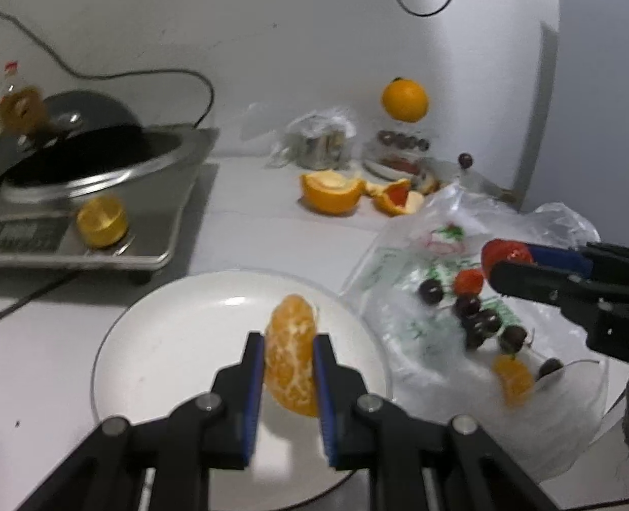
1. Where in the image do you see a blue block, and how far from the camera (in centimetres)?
The camera can't see the blue block from here.
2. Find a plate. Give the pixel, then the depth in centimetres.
(167, 344), 20.0 cm
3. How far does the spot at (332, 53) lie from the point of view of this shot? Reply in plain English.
The scene depth at the spot at (332, 53) is 57.0 cm.
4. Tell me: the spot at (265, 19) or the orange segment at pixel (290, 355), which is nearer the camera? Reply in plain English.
Weighing the spot at (265, 19) against the orange segment at pixel (290, 355) for camera distance, the nearer is the orange segment at pixel (290, 355).
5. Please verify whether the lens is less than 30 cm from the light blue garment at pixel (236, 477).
I can't spot any light blue garment.
